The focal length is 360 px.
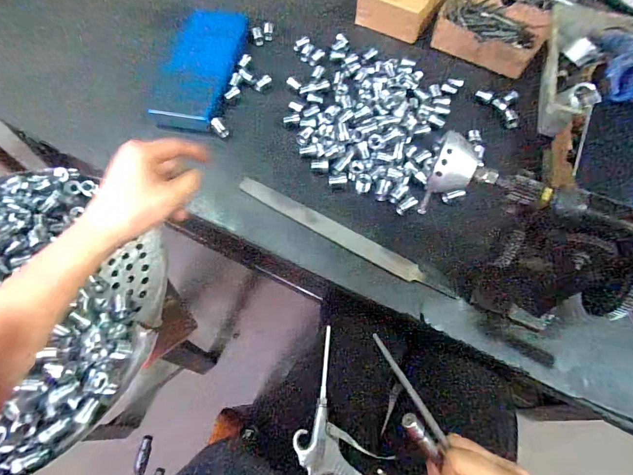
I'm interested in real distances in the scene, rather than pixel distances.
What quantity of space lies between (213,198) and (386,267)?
240 mm

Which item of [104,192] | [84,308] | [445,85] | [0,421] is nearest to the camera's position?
[104,192]

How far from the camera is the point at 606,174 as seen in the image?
1.525 feet

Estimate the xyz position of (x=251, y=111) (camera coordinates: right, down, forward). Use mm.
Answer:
(-98, -191, 537)

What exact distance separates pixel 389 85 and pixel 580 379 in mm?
455

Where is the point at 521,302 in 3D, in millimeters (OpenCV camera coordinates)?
(233, 73, 414)

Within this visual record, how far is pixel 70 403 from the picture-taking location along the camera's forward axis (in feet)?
1.279

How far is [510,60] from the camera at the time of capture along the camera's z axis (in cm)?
56.0

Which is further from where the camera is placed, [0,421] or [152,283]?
[152,283]

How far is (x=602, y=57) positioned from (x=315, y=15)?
1.524 ft

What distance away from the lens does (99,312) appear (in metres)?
0.438

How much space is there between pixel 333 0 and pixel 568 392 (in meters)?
0.705

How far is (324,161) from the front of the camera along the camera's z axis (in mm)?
482

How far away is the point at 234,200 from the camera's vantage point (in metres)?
0.475

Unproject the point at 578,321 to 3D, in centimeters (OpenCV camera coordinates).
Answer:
(27.8, 8.8, 38.9)

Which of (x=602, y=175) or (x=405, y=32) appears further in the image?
(x=405, y=32)

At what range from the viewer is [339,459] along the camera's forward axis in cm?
41.6

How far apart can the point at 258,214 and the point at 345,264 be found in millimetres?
130

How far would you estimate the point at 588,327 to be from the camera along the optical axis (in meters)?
0.384

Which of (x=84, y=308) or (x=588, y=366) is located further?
(x=84, y=308)

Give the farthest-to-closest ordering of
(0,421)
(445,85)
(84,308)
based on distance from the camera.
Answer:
(445,85)
(84,308)
(0,421)

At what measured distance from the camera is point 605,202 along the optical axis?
461 mm

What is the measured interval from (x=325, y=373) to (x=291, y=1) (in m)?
0.640
